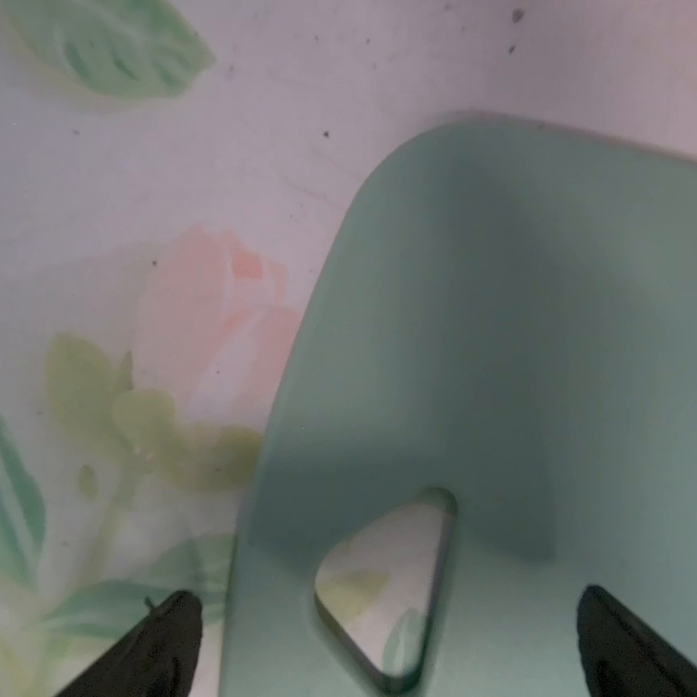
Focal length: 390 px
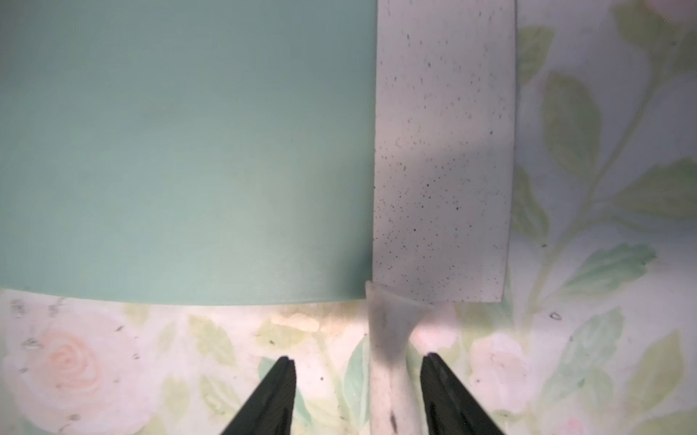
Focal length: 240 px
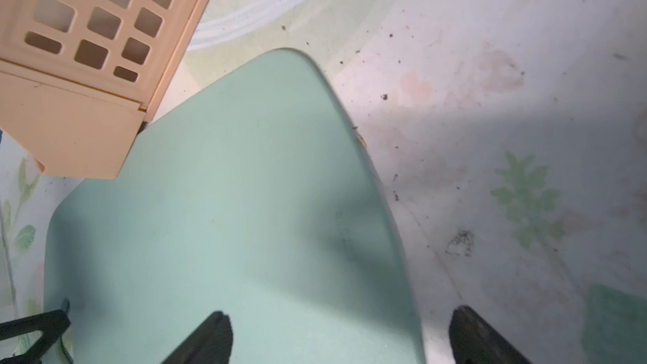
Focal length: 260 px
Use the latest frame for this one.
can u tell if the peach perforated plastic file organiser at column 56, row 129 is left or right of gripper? Left, no doubt.
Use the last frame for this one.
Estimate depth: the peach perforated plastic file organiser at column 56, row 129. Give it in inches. I'd estimate 6.6 inches.
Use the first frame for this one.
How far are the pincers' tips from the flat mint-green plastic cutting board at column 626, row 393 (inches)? roughly 3.1 inches
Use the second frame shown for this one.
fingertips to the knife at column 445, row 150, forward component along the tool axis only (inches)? 2.5 inches along the approach axis.
